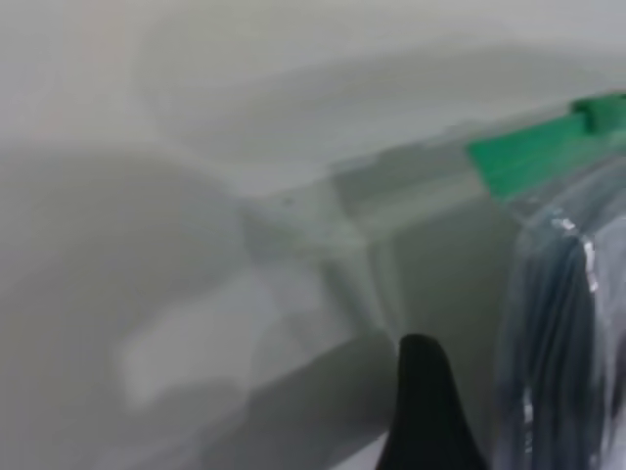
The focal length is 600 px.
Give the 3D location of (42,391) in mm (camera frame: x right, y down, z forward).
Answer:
(-46, 25, 101)

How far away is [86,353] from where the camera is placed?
10.5cm

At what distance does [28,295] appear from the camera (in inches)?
3.97

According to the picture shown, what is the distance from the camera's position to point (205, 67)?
0.12 meters

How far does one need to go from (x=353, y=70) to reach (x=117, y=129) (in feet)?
0.19

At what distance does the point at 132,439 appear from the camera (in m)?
0.11

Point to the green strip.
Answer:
(532, 158)

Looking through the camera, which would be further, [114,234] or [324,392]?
[324,392]

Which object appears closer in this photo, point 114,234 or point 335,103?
point 114,234

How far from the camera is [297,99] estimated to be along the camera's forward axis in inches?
5.21

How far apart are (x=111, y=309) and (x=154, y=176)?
2.6 centimetres

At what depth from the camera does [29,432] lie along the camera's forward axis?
0.10 metres

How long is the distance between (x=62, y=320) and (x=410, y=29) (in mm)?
106

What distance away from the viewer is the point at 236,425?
0.12m

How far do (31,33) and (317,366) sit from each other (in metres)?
0.09

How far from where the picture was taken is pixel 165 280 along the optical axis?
114mm

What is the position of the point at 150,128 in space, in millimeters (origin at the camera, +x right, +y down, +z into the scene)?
(-32, -21, 114)
